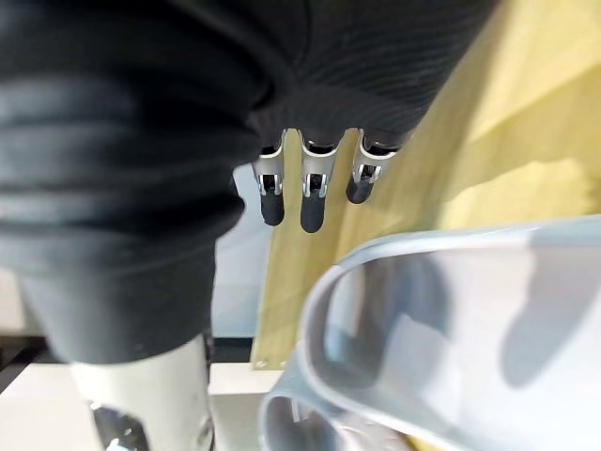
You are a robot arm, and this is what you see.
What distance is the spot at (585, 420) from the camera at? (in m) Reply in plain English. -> The estimated depth of the spot at (585, 420) from the camera is 0.088m.
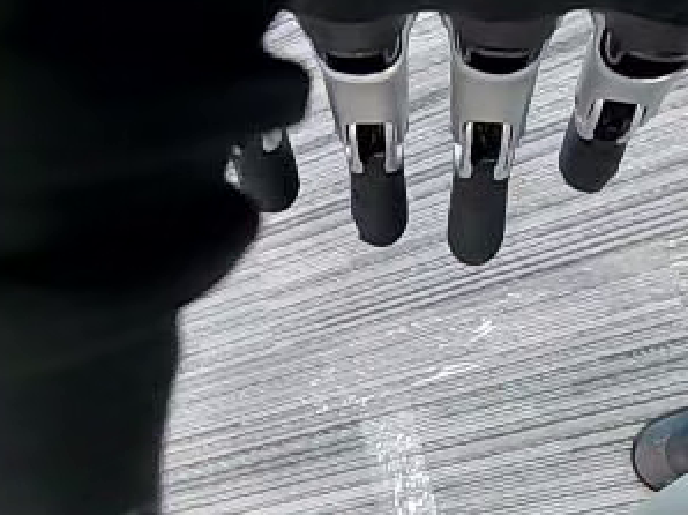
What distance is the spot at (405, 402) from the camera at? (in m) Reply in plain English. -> The estimated depth of the spot at (405, 402) from the camera is 0.602m.
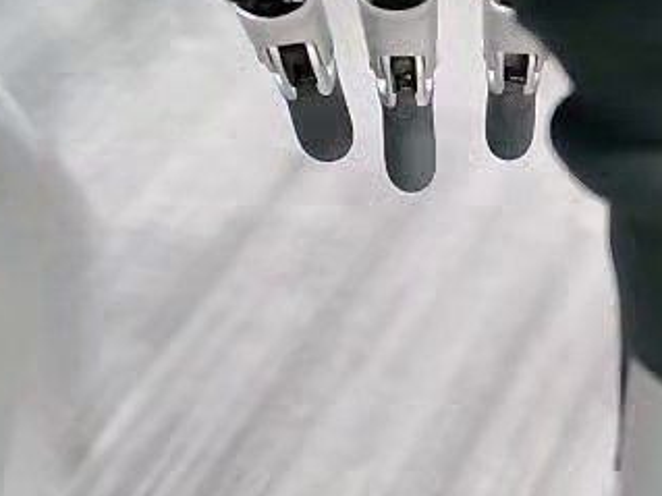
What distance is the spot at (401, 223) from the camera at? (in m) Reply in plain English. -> The estimated depth of the spot at (401, 223) from the camera is 0.614m.
